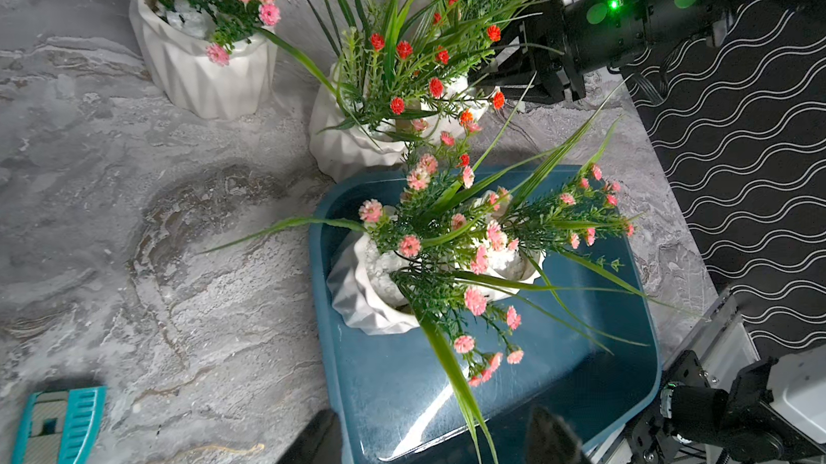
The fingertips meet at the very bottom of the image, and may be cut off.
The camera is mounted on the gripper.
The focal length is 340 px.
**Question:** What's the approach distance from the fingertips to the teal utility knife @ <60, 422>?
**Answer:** 6.8 centimeters ahead.

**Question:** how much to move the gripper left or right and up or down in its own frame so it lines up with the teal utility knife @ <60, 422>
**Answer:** The sideways and vertical offset from the gripper's axis to the teal utility knife @ <60, 422> is 21.4 centimeters to the left and 8.8 centimeters down.

